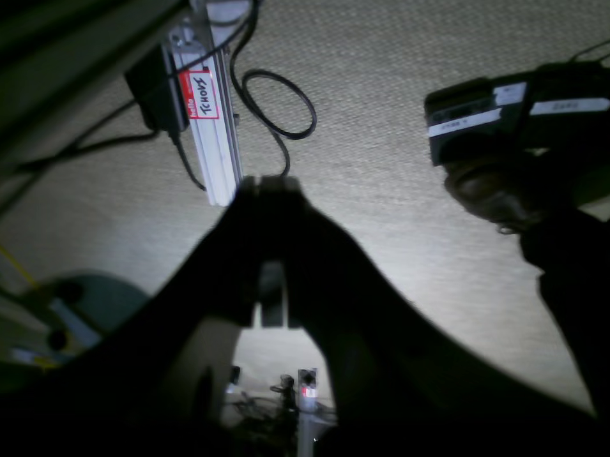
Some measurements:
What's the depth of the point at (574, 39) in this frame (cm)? The depth is 53.7cm.
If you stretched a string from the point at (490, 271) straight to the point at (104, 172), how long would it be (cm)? roughly 95.8cm
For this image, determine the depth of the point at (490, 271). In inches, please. Maybe 35.6in.
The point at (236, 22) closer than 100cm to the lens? Yes
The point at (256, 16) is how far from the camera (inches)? 21.1in from the camera.
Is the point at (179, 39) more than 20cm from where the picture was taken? Yes
